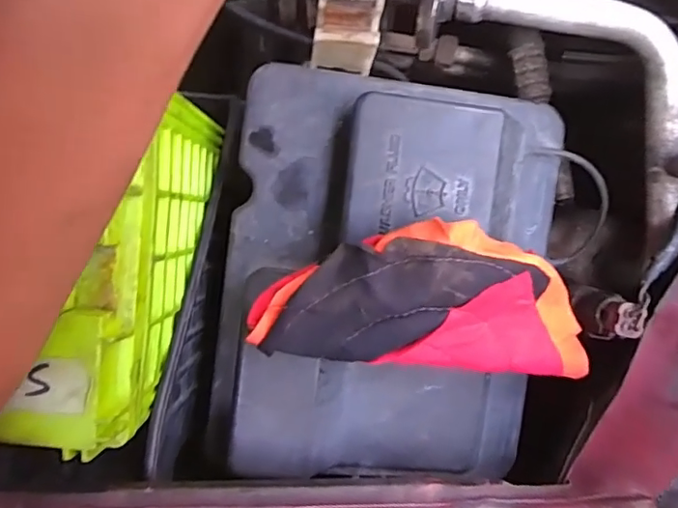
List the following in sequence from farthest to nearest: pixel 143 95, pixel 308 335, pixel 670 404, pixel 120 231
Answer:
pixel 670 404, pixel 308 335, pixel 120 231, pixel 143 95

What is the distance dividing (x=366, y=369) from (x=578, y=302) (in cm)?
12.8

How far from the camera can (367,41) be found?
10.64 inches

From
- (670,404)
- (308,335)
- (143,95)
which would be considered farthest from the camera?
(670,404)

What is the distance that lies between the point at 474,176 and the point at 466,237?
0.166 feet

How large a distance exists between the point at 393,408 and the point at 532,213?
0.466 feet

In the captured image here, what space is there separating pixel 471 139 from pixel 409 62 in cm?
21.7

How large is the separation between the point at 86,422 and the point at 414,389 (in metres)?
0.176

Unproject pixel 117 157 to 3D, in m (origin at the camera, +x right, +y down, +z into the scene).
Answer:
(-0.059, -0.026, 0.143)

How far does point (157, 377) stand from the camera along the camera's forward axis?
27.6cm

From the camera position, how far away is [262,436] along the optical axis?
0.287 meters

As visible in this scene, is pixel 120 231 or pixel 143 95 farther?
pixel 120 231

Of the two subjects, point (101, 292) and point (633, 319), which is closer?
point (101, 292)

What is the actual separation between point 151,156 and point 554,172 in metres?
0.230

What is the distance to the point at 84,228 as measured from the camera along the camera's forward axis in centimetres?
15.3

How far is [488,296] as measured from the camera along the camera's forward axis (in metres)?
0.269

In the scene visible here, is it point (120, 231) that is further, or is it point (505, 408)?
point (505, 408)

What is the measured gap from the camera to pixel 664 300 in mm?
286

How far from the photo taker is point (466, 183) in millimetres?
287

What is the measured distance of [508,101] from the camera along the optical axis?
31.5cm

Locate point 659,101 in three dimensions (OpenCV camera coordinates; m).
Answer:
(0.165, -0.079, 0.277)

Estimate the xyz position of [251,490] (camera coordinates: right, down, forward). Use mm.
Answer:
(-42, 113, 256)

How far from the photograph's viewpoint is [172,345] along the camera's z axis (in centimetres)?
29.1
